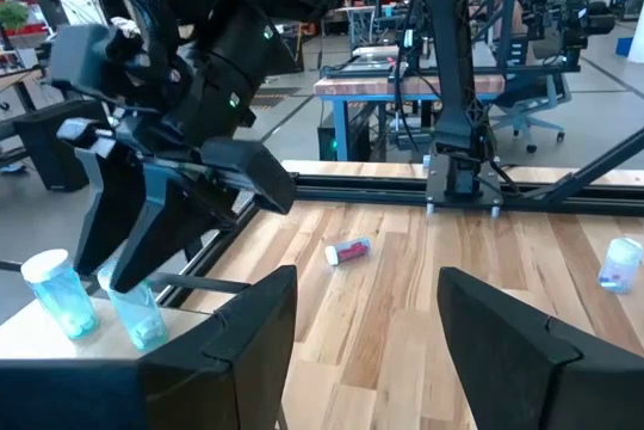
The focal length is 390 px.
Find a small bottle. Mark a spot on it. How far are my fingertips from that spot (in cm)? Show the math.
Where the fingertips would meet: pixel (375, 286), depth ≈ 11.0 cm
Small bottle: pixel (49, 275), depth ≈ 25.0 cm
Ahead = object depth − fingertip depth = 25.0 − 11.0 = 14.0 cm
Right of the fingertips ≈ -20.0 cm
Down from the fingertips ≈ 1.8 cm
Straight-line distance = √(ahead² + right² + down²) = √(14.0² + (-20.0)² + 1.8²) = 24.5 cm
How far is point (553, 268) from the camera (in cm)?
51.5
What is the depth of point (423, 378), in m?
0.392
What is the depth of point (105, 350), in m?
0.265
